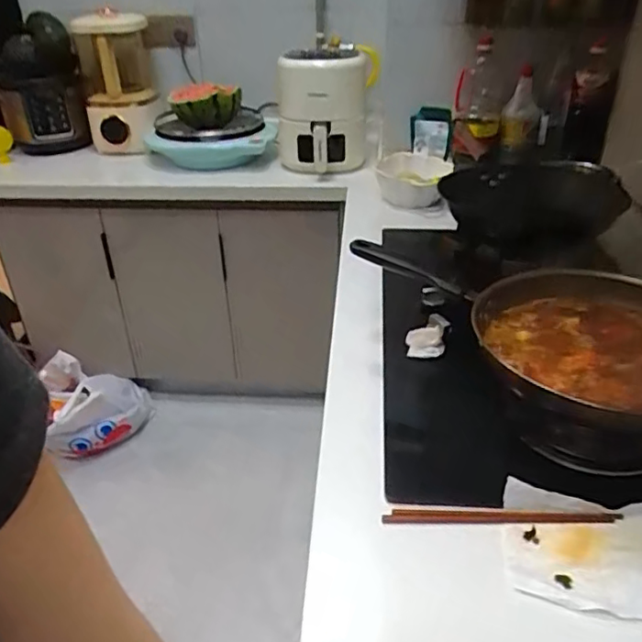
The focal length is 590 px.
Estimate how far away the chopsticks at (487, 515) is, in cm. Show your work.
Endpoints: (381, 517), (622, 517)
True span ≈ 26.5 cm
Apparent span = 622 - 381 = 241 px
Distance from the camera = focal length × true span / apparent span = 590 × 26.5 / 241 = 64.9 cm
